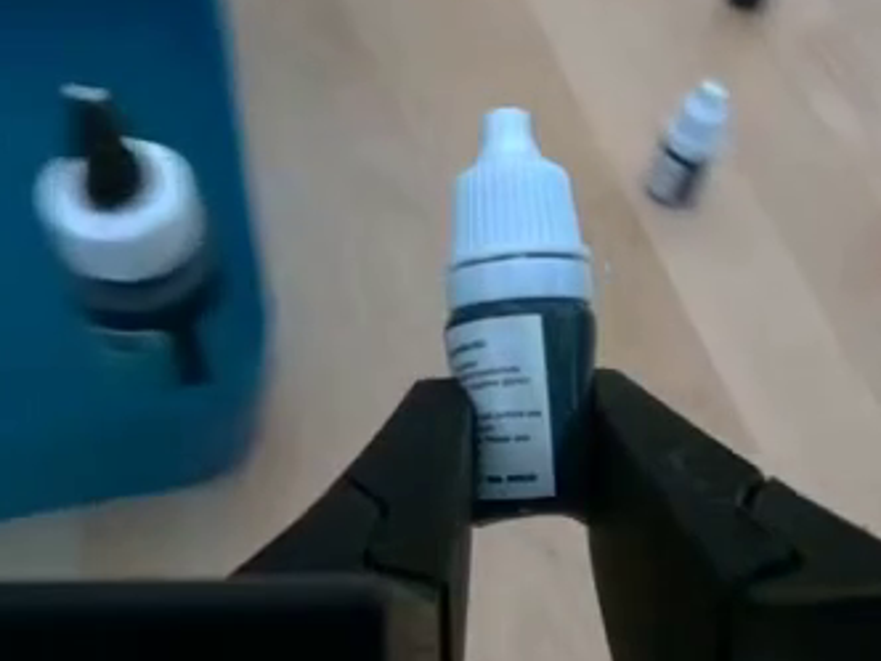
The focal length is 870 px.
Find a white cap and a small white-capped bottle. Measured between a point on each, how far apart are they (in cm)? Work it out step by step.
White cap: at (521, 253), depth ≈ 9.7 cm
Small white-capped bottle: at (696, 134), depth ≈ 28.4 cm
Gap in the image plane ≈ 8.5 cm
Depth gap = 28.4 − 9.7 = 18.7 cm
Total distance = √(gap in the image plane² + depth gap²) = √(8.5² + 18.7²) = 20.5 cm
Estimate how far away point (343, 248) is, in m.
0.286
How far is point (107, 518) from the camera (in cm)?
22.7
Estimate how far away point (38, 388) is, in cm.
24.7
